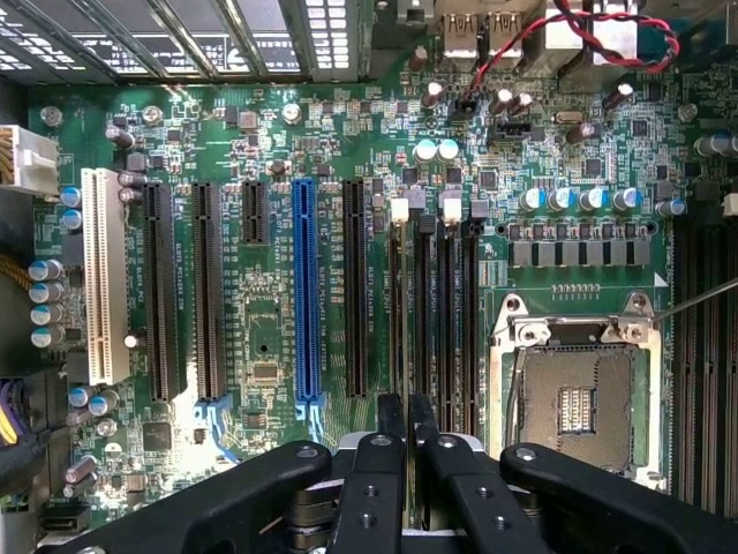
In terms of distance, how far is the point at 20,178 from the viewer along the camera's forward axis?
0.555 feet

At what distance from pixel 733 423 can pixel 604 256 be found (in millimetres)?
98

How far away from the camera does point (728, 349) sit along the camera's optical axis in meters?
0.200

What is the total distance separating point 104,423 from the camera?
19.4 cm

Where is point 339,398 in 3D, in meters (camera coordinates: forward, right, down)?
(0.199, -0.012, 0.051)

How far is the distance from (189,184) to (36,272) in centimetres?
7.2

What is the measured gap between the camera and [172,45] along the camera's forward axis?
0.178 metres

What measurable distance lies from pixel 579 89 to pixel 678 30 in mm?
46

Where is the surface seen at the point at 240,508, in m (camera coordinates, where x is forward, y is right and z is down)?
(0.085, -0.024, 0.043)

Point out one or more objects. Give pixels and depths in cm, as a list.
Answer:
- empty processor socket (573,404): 19.9 cm

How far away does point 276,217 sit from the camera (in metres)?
0.195

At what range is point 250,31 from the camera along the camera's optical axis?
0.509ft

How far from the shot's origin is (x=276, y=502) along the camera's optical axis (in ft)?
0.306

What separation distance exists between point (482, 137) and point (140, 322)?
168 millimetres

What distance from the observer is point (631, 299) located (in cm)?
20.0
